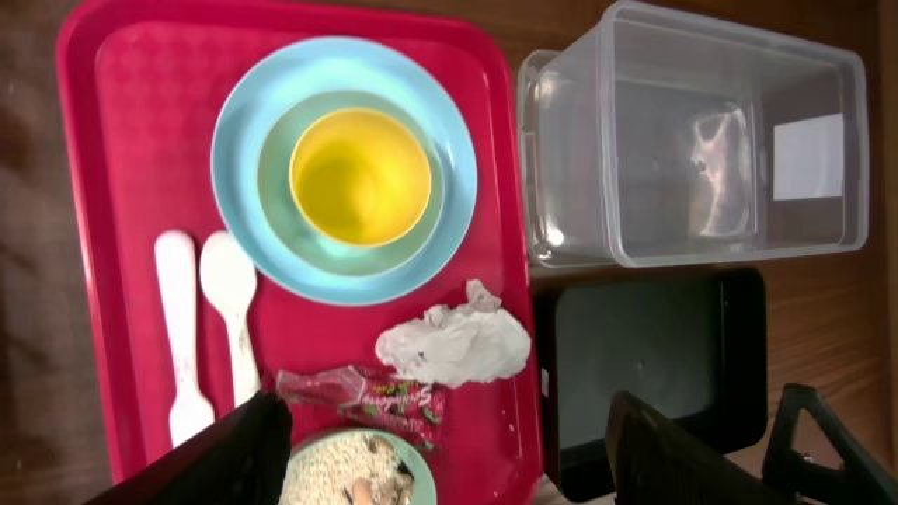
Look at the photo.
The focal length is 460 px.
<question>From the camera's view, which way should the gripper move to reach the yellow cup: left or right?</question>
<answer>Left.</answer>
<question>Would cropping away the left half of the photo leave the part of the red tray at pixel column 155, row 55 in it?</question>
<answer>No.</answer>
